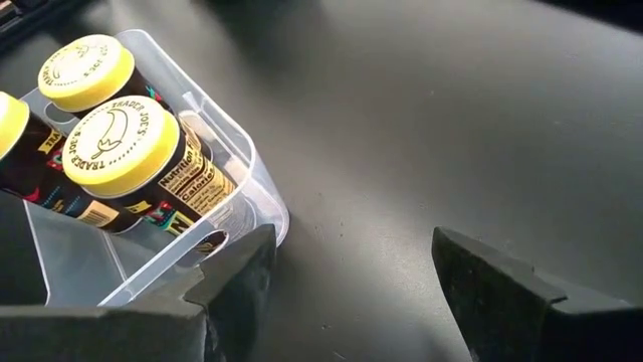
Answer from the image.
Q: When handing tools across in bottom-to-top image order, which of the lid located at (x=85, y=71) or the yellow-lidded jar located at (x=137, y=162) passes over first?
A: The yellow-lidded jar.
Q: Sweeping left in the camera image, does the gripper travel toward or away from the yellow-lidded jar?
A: Toward.
